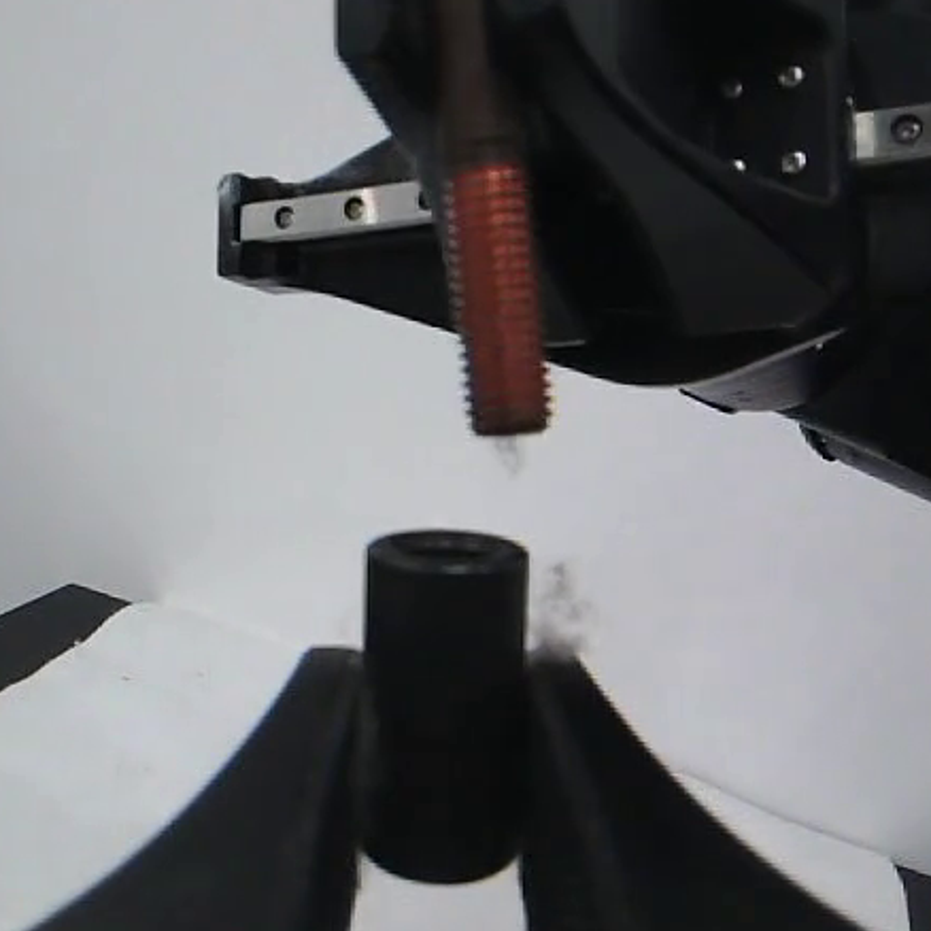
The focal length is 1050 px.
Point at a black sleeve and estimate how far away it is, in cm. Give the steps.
Location: (447, 704)
Edge pixels: (445, 530), (449, 883)
Apparent size = √((449 − 445)² + (883 − 530)²) = 353 px
Physical size ≈ 3.5 cm
Depth = focal length × physical size ÷ apparent size = 1050 × 3.5 ÷ 353 = 10.4 cm
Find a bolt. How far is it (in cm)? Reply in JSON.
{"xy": [489, 290], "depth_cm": 11.2}
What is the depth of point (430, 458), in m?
0.714
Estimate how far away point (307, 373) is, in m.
0.730
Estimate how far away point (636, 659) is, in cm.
69.9
